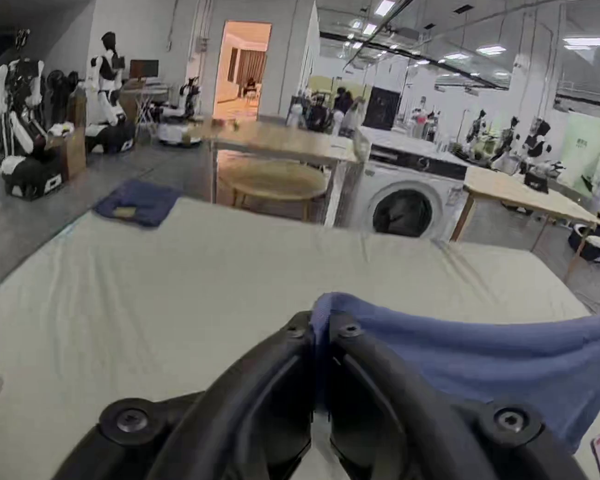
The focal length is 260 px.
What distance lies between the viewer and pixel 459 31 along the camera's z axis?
17.611 ft

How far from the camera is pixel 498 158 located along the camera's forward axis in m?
4.181

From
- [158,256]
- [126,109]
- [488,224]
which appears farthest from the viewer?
[126,109]

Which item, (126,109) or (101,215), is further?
(126,109)

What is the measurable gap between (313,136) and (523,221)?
366.0 centimetres

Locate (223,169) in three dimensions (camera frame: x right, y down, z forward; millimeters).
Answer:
(-530, -467, 1703)

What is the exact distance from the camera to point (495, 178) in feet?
5.215

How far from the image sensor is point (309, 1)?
4.142m

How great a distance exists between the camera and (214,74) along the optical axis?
508.9 centimetres

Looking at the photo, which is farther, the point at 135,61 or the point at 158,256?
the point at 135,61

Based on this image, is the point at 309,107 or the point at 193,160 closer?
the point at 309,107

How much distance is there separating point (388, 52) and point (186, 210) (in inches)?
316.04

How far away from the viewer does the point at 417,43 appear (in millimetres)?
6000

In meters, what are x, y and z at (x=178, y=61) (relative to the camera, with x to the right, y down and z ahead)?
(-2.658, -3.618, 4.296)

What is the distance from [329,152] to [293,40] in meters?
5.143

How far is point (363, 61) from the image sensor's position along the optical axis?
6344 mm

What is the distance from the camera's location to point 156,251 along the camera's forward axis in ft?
2.232

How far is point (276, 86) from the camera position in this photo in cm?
522.9

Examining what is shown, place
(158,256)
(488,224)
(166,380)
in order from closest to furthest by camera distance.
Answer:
(166,380) → (158,256) → (488,224)

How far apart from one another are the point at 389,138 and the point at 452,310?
3.499ft

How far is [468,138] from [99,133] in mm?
7461

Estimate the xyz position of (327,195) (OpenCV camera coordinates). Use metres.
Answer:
(0.172, -0.280, 1.652)

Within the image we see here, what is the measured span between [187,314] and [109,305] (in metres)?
0.186
